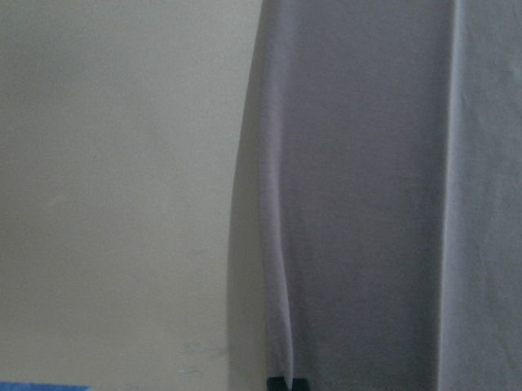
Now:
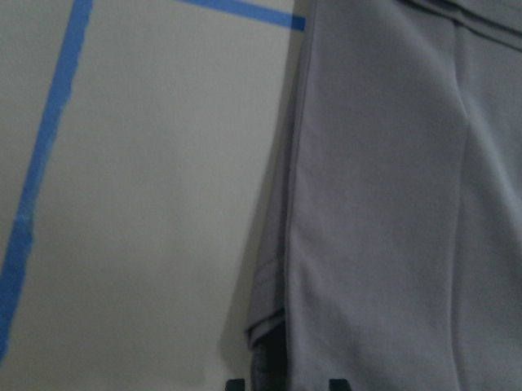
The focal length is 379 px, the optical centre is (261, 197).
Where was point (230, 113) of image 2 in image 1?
out of view
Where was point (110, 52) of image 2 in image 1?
out of view
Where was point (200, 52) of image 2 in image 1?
out of view
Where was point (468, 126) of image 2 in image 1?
out of view
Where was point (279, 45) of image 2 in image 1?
out of view
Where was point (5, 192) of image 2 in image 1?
out of view
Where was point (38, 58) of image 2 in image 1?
out of view
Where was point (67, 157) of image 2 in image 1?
out of view
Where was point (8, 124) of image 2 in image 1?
out of view
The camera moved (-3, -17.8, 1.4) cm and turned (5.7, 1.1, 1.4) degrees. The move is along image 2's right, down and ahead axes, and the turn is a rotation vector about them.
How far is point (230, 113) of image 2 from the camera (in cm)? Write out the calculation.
Same point in image 1: out of view, so can't triangulate
Depth by eye ≈ 20.6 cm
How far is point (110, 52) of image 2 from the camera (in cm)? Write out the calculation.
Same point in image 1: out of view, so can't triangulate
Depth by eye ≈ 19.7 cm
